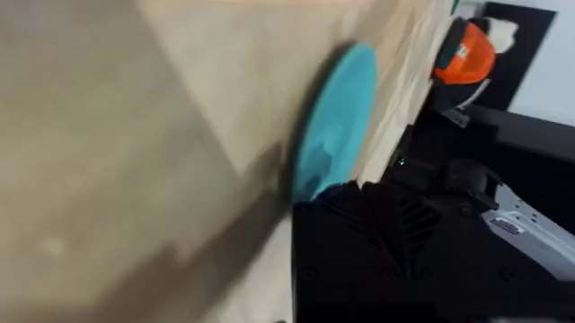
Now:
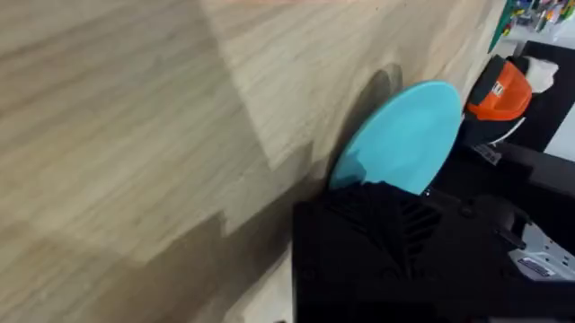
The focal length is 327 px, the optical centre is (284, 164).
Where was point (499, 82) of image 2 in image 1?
[463, 44]
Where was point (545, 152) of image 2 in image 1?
[509, 110]
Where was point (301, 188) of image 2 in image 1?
[263, 181]
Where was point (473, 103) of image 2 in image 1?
[440, 68]
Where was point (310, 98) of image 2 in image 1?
[258, 76]
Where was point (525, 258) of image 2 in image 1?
[497, 218]
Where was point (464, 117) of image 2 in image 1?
[431, 82]
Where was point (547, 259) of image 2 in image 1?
[518, 218]
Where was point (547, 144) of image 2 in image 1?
[510, 101]
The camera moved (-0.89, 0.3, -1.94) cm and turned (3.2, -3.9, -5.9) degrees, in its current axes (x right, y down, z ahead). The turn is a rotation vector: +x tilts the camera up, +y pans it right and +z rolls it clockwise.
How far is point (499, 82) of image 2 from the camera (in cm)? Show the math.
Same point in image 1: (463, 44)
Lens distortion: small
With the camera's turn undone = (463, 44) rotated by (-3.2, 3.9, 5.9) degrees = (501, 80)
Disparity in x = 501 - 499 = 2 px, too small to triangulate
Depth ~ 69.0 cm
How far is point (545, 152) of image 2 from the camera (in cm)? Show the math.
Same point in image 1: (509, 110)
Lens distortion: small
With the camera's turn undone = (509, 110) rotated by (-3.2, 3.9, 5.9) degrees = (546, 152)
Disparity in x = 546 - 545 = 1 px, too small to triangulate
Depth ~ 210.6 cm
